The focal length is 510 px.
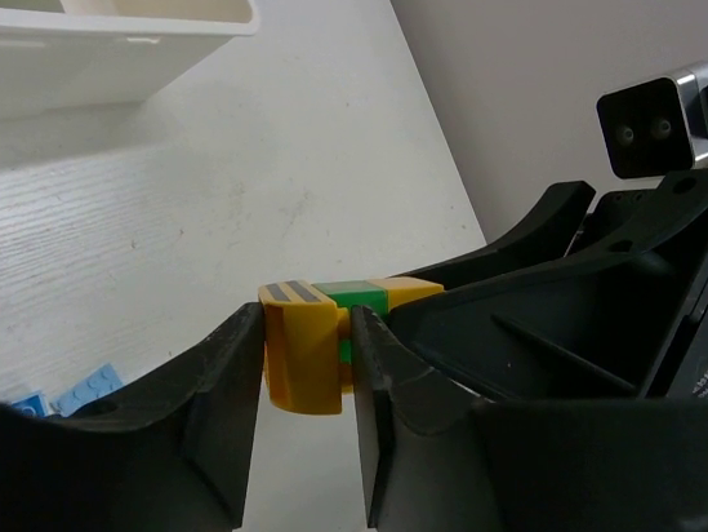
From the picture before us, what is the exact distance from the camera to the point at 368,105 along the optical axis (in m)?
0.50

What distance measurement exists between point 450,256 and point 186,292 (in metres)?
0.33

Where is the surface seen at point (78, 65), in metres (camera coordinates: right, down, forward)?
(-0.120, -0.087, 0.211)

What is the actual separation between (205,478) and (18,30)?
6.84 inches

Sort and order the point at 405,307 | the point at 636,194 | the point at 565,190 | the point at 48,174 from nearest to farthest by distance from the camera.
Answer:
the point at 405,307, the point at 636,194, the point at 565,190, the point at 48,174

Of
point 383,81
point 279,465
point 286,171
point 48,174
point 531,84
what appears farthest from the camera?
point 531,84

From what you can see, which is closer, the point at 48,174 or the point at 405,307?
the point at 405,307

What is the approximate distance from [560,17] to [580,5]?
2.2cm

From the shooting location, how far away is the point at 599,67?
1.801 ft

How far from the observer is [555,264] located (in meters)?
0.17

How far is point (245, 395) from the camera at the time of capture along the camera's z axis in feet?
0.34

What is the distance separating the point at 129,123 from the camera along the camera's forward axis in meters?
0.29

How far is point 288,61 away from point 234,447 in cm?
39.3

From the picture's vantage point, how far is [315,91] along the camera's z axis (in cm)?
44.3

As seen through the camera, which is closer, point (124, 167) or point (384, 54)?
point (124, 167)

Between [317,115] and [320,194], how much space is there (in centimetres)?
7.7

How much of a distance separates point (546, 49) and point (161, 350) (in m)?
0.53

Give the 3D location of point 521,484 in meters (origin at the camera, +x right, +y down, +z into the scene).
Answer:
(0.010, 0.013, 0.031)

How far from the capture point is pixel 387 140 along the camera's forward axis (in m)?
0.52

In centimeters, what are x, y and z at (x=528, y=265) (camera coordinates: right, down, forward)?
(7.1, 0.0, 21.0)

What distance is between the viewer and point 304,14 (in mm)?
462

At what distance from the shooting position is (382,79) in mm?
542

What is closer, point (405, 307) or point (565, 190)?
point (405, 307)
